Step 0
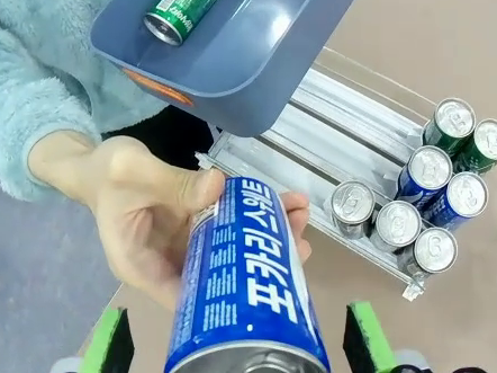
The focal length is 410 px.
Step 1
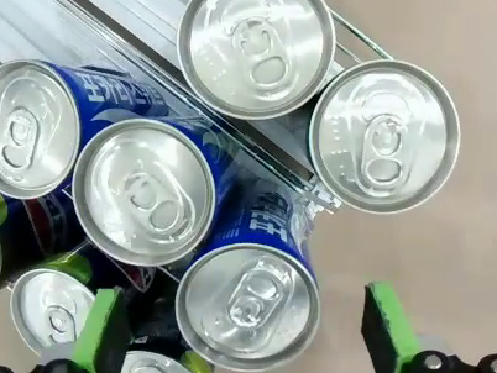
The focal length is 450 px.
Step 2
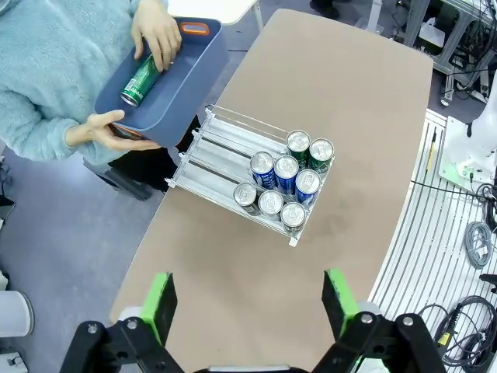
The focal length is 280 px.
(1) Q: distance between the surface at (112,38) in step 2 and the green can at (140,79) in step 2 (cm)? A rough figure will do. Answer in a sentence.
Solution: Measured point to point, the surface at (112,38) in step 2 and the green can at (140,79) in step 2 are 13 centimeters apart.
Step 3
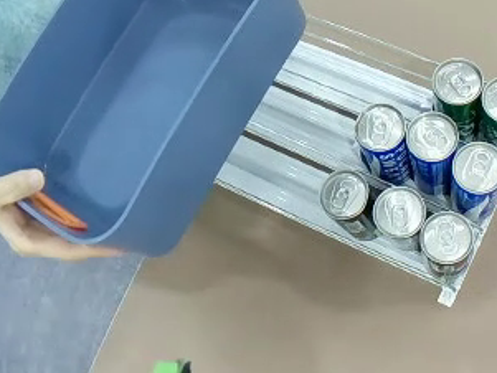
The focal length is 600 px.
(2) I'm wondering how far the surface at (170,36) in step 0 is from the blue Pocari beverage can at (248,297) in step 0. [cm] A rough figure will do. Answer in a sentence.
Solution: The distance from the blue Pocari beverage can at (248,297) in step 0 to the surface at (170,36) in step 0 is 36 centimeters.
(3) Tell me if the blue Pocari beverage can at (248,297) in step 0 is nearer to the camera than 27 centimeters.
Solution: Yes.
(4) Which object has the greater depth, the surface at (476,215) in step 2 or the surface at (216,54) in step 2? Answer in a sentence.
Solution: Of the surface at (476,215) in step 2 and the surface at (216,54) in step 2, the one with the larger depth is the surface at (476,215) in step 2.
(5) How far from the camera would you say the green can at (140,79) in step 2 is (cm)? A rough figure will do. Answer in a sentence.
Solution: From the lens, the green can at (140,79) in step 2 is about 54 centimeters away.
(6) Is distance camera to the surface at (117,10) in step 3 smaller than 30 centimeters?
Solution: No.
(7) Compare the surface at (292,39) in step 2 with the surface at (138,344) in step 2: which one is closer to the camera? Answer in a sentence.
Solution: Weighing the surface at (292,39) in step 2 against the surface at (138,344) in step 2 for camera distance, the nearer is the surface at (138,344) in step 2.
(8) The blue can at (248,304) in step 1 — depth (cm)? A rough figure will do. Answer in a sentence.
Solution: The range from the camera to the blue can at (248,304) in step 1 is 16 centimeters.
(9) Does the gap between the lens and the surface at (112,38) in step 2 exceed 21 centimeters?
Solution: Yes.
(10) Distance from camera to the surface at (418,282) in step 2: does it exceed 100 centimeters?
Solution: No.
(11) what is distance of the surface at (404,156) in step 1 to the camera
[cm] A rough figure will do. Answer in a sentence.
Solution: Looking through the camera, the surface at (404,156) in step 1 is about 15 centimeters away.
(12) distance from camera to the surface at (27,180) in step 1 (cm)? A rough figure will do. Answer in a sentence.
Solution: Along the camera's viewing axis, the surface at (27,180) in step 1 is 15 centimeters out.
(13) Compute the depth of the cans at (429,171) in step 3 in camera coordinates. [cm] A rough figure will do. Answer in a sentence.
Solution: The cans at (429,171) in step 3 appears at a camera distance of 57 centimeters.
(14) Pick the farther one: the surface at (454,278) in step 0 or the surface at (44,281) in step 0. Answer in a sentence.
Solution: Of the two, the surface at (454,278) in step 0 and the surface at (44,281) in step 0, the farther is the surface at (44,281) in step 0.
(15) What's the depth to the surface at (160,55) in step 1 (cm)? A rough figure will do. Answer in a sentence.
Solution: Relative to the camera, the surface at (160,55) in step 1 sits at a depth of 28 centimeters.
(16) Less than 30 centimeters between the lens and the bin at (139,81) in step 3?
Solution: No.
